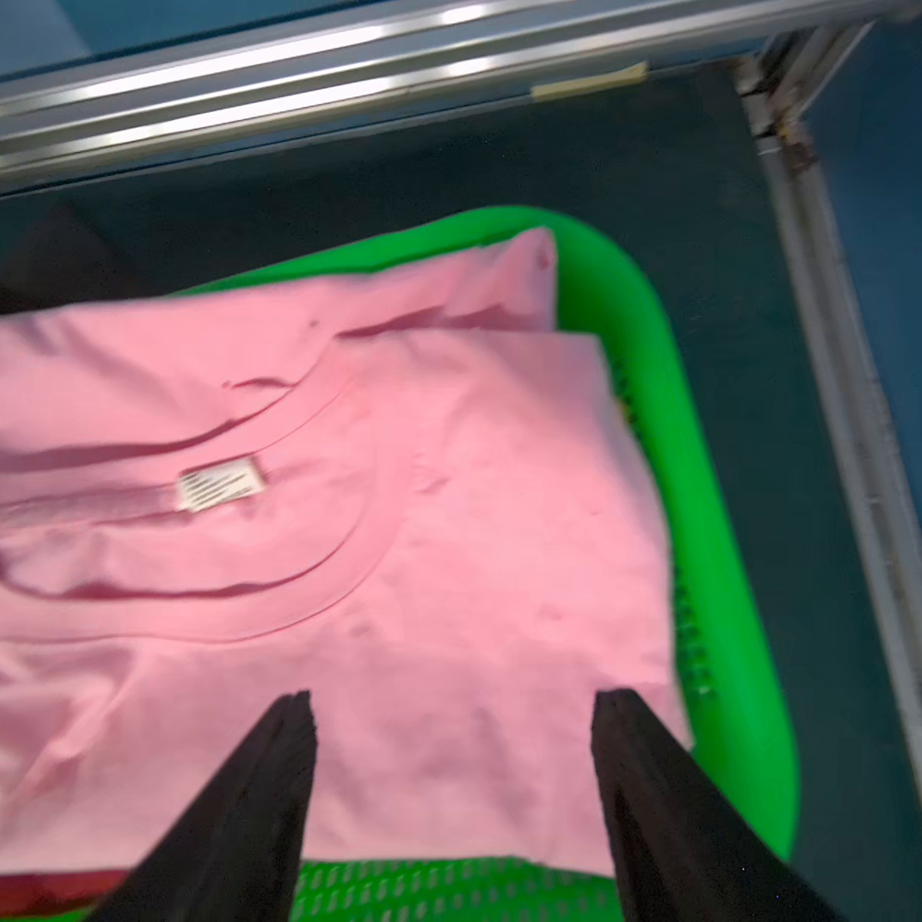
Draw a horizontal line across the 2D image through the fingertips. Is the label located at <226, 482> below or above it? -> above
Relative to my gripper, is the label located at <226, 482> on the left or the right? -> left
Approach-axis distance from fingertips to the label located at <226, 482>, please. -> around 120 mm
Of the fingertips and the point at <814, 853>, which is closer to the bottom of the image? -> the point at <814, 853>
